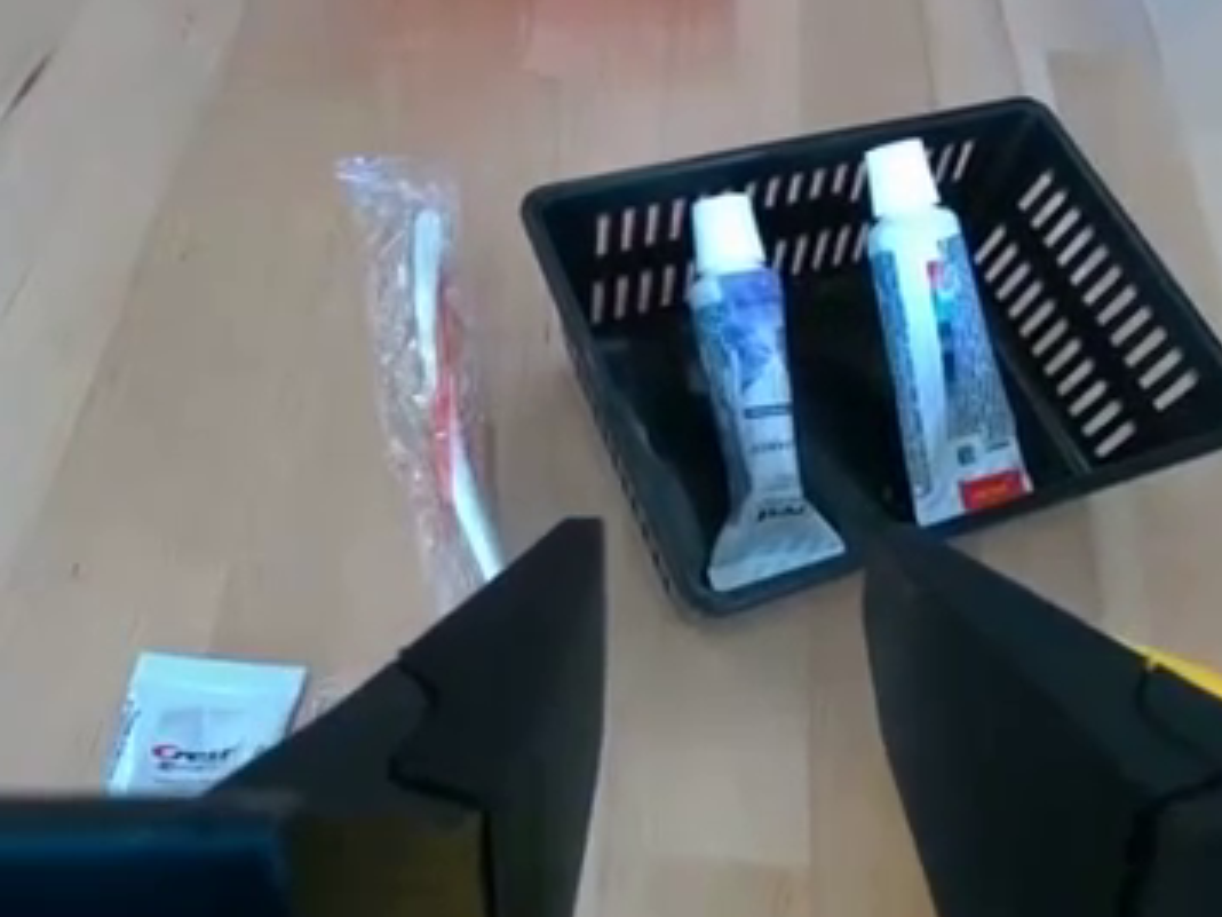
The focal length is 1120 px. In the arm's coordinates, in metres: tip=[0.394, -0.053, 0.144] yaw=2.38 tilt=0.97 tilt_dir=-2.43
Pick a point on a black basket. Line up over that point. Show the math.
Black basket: at (928, 352)
Where the gripper would land: (590, 875)
Gap right in the picture ≈ 0.079 m
Gap up in the picture ≈ 0.121 m
Picture right, in the arm's axes = (cos(yaw), sin(yaw)) = (cos(2.38), sin(2.38)) = (-0.724, 0.690)
Picture up, in the arm's axes = (-sin(yaw), cos(yaw)) = (-0.690, -0.724)
Move = gap right × picture right + gap up × picture up = 0.079 × (-0.724, 0.690) + 0.121 × (-0.690, -0.724) = (-0.141, -0.033) m
New position = tip + move = (0.394, -0.053) + (-0.141, -0.033) = (0.253, -0.086) m
Length of the move = √((-0.141)² + (-0.033)²) = 0.145 m
Lined up already (within 0.02 m)? 0.145 ≥ 0.02, so no
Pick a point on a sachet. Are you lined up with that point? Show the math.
Sachet: at (204, 722)
Where the gripper would land: (590, 875)
Gap right in the picture ≈ -0.085 m
Gap up in the picture ≈ 0.027 m
Picture right, in the arm's axes = (cos(yaw), sin(yaw)) = (cos(2.38), sin(2.38)) = (-0.724, 0.690)
Picture up, in the arm's axes = (-sin(yaw), cos(yaw)) = (-0.690, -0.724)
Move = gap right × picture right + gap up × picture up = -0.085 × (-0.724, 0.690) + 0.027 × (-0.690, -0.724) = (0.043, -0.078) m
New position = tip + move = (0.394, -0.053) + (0.043, -0.078) = (0.437, -0.131) m
Length of the move = √(0.043² + (-0.078)²) = 0.089 m
Lined up (within 0.02 m)? 0.089 ≥ 0.02, so no
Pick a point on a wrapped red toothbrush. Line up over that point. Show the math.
Wrapped red toothbrush: at (423, 389)
Where the gripper would land: (590, 875)
Gap right in the picture ≈ -0.048 m
Gap up in the picture ≈ 0.119 m
Picture right, in the arm's axes = (cos(yaw), sin(yaw)) = (cos(2.38), sin(2.38)) = (-0.724, 0.690)
Picture up, in the arm's axes = (-sin(yaw), cos(yaw)) = (-0.690, -0.724)
Move = gap right × picture right + gap up × picture up = -0.048 × (-0.724, 0.690) + 0.119 × (-0.690, -0.724) = (-0.047, -0.119) m
New position = tip + move = (0.394, -0.053) + (-0.047, -0.119) = (0.347, -0.172) m
Length of the move = √((-0.047)² + (-0.119)²) = 0.128 m
Lined up already (within 0.02 m)? 0.128 ≥ 0.02, so no
